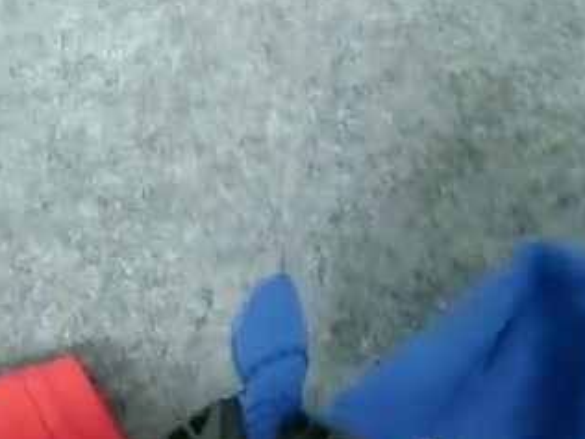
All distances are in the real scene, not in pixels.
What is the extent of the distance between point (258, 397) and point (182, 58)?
0.175 meters

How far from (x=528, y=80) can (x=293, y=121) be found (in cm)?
7.6

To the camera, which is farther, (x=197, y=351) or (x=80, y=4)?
(x=80, y=4)

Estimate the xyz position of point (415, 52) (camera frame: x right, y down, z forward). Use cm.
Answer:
(4.0, -5.4, 27.6)

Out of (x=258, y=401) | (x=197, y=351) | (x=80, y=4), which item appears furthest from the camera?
(x=80, y=4)

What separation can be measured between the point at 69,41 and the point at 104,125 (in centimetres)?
3.2

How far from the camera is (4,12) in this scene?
29.1cm

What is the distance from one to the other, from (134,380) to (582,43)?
177 mm

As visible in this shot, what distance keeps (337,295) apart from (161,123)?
0.081m

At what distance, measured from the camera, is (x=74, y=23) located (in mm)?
288

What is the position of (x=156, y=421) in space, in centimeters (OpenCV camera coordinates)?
(-4.2, 6.2, 25.4)

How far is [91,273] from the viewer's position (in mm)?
267

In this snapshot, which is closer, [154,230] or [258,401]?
[258,401]

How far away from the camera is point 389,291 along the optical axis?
258mm

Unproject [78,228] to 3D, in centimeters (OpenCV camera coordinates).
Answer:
(-6.9, 0.3, 27.0)

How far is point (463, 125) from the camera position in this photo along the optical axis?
10.57 inches

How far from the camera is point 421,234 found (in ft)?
0.857

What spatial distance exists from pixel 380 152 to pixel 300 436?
0.518ft

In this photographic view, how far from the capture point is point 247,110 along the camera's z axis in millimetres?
276

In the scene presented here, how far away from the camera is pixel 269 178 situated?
27.0 centimetres

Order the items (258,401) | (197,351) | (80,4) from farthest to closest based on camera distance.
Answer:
(80,4)
(197,351)
(258,401)

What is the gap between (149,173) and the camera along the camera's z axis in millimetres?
273
